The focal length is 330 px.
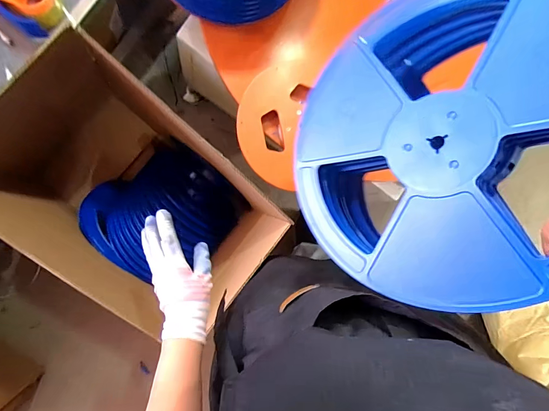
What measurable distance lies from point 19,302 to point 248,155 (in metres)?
1.000

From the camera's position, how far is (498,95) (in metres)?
0.316

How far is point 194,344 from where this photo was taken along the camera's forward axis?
1.330 feet

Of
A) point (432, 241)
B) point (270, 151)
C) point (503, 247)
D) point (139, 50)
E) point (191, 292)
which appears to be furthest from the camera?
point (139, 50)

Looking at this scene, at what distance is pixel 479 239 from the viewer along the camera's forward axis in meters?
0.321

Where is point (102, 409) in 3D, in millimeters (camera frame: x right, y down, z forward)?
(-833, 991, 1515)

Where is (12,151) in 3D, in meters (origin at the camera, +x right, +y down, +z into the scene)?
(-0.614, -0.125, 0.745)

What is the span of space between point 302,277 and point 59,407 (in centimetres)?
151.3

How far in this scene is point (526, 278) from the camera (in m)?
0.297

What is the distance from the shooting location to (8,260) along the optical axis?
41.26 inches

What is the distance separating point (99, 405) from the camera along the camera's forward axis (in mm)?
1513

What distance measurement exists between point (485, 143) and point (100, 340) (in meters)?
1.571

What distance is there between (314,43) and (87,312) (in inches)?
49.70

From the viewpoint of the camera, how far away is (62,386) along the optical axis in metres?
1.352

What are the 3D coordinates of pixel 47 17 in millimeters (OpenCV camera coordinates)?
(-463, -382, 662)

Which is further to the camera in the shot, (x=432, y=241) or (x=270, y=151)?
(x=270, y=151)

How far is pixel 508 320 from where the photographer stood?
115.9 cm

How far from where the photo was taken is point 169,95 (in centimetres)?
110.7

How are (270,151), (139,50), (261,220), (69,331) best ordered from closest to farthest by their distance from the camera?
(270,151) < (261,220) < (139,50) < (69,331)

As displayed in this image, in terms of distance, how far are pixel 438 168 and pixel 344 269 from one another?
0.479 feet

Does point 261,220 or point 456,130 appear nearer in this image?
point 456,130

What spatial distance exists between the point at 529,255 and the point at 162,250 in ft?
1.302

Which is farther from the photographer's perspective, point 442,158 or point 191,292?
point 191,292
